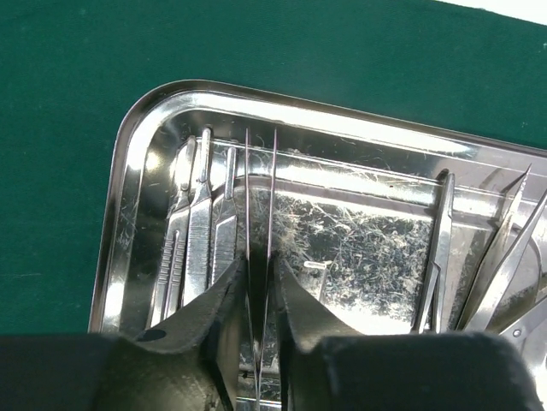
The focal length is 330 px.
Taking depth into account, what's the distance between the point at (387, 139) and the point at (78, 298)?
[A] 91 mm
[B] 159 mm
[B] 159 mm

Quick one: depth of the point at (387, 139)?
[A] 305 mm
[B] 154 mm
[B] 154 mm

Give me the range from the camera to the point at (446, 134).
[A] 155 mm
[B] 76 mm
[A] 155 mm

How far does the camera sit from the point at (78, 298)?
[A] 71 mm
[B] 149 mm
[B] 149 mm

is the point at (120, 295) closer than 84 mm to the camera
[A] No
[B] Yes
[A] No

